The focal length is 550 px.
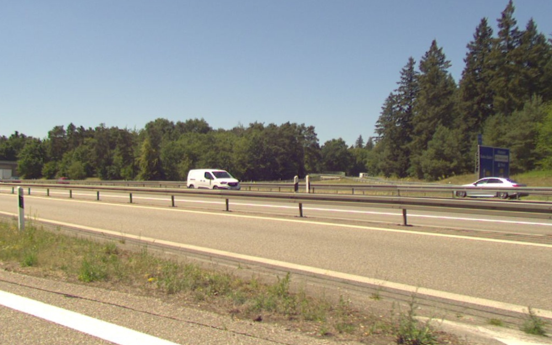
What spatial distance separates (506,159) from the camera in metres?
68.8

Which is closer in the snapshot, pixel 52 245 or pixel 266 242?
pixel 52 245

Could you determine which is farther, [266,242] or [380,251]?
[266,242]

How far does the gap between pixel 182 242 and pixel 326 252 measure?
124 inches

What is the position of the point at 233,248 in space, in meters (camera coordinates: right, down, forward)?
(-0.81, 1.39, 10.37)

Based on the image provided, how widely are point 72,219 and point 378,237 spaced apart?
1014cm

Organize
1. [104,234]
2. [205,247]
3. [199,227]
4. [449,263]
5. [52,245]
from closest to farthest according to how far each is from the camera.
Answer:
[449,263], [52,245], [205,247], [104,234], [199,227]

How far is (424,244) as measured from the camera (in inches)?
435

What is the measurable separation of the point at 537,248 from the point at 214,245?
19.7ft

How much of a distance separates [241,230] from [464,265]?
6.54 meters

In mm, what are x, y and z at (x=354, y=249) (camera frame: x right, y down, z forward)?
(1421, 1372, 10225)

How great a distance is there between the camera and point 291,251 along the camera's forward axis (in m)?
9.91

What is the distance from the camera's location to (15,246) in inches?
376

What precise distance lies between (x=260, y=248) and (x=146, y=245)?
231 centimetres

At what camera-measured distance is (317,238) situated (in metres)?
12.0

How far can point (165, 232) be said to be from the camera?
520 inches

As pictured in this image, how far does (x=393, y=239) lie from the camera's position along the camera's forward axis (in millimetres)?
11779

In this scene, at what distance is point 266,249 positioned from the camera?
1022 centimetres

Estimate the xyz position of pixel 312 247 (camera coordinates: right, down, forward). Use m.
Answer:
(0.67, 1.36, 10.47)

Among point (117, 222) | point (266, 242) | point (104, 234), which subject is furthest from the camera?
point (117, 222)

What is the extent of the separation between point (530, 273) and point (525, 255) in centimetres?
162

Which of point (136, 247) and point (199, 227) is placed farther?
point (199, 227)

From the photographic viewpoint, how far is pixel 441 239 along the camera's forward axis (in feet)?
38.5
